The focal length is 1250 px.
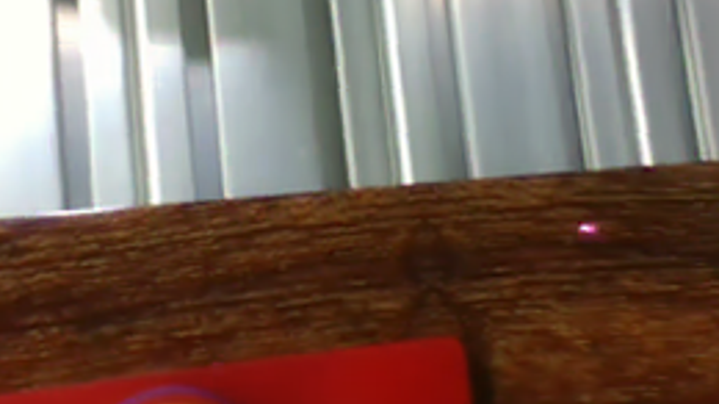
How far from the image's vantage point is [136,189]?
37.2cm

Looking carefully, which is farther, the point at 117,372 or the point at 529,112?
the point at 529,112

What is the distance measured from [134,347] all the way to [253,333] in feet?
0.114

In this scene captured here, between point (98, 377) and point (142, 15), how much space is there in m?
0.110

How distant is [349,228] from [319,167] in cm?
2.1

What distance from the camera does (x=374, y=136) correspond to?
0.387 metres

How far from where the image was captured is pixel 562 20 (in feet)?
1.320

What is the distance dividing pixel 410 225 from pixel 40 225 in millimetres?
111

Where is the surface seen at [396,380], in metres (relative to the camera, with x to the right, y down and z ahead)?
(0.011, 0.051, 0.363)

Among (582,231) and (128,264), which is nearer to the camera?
(128,264)

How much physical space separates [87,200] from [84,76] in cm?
3.8

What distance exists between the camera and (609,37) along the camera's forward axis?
40.4 cm

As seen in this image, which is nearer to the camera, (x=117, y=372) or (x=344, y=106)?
(x=117, y=372)

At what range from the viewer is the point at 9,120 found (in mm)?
369

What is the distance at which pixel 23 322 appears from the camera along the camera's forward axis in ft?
1.179

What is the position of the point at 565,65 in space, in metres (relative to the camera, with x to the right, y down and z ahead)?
(0.066, -0.044, 0.400)

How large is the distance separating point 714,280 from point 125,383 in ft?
0.601

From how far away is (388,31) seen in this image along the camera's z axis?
392mm

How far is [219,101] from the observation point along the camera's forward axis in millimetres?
380

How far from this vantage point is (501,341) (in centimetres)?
38.1

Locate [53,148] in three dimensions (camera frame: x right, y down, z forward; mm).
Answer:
(-91, -16, 370)
